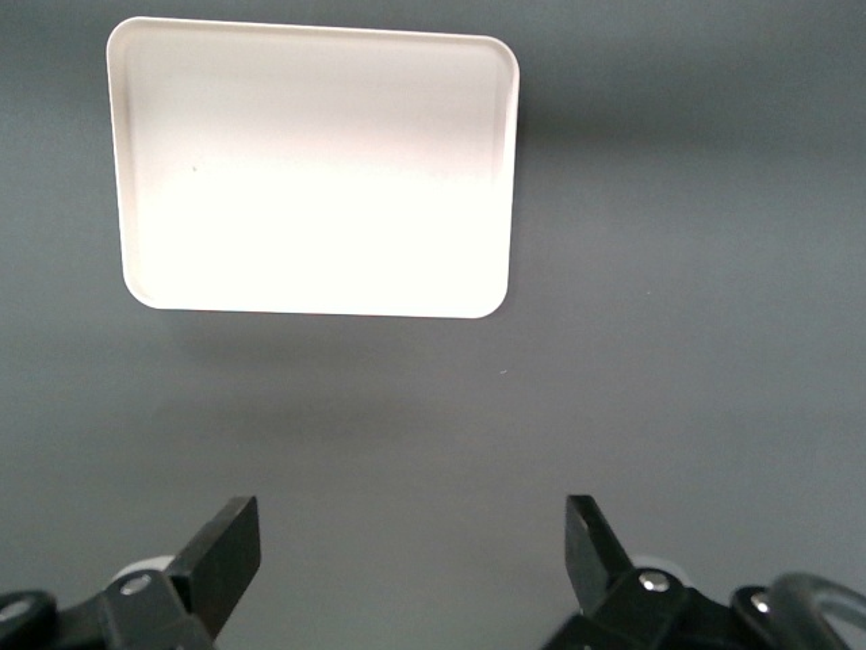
In this image, the tray at pixel <318, 176> sits on the gripper's left.
Measured in the wrist cam image, the tray at pixel <318, 176>'s vertical distance from the end effector's aim line is 15.1 cm up.
The forward distance from the fingertips along the tool axis to the tray at pixel <318, 176> is 36.6 cm.
